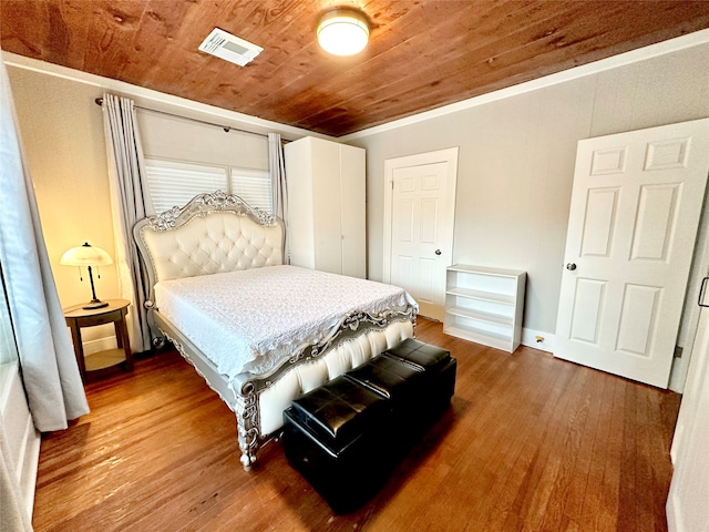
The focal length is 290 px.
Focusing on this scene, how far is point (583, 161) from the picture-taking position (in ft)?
8.32

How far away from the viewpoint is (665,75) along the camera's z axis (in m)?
2.18

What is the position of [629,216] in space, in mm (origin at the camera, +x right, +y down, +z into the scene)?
(2228, -399, 2361)

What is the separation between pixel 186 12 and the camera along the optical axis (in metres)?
1.79

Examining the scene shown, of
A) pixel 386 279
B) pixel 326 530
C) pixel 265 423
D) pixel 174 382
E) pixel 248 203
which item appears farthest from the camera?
pixel 386 279

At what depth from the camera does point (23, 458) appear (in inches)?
58.1

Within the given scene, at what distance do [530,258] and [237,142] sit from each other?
3.57 m

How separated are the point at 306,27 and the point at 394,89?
4.02 ft

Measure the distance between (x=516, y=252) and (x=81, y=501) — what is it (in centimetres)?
373

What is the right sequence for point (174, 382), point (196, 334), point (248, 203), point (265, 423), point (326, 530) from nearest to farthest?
1. point (326, 530)
2. point (265, 423)
3. point (196, 334)
4. point (174, 382)
5. point (248, 203)

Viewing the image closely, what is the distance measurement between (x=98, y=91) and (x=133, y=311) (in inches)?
79.5

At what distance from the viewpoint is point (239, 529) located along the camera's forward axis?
1322 mm

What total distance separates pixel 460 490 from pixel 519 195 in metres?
2.68

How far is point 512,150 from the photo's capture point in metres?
3.01

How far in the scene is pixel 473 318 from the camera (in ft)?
10.7

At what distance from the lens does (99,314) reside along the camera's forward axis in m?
2.35

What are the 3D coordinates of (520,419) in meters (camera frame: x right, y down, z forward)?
(1.15, 1.06, 2.02)

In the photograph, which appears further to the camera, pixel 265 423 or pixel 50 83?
pixel 50 83

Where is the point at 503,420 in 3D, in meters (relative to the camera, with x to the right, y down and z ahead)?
(1.03, 1.07, 2.01)

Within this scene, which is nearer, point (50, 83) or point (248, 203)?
point (50, 83)

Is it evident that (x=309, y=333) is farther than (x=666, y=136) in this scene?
No

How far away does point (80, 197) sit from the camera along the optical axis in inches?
103

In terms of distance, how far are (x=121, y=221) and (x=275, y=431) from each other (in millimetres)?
2450
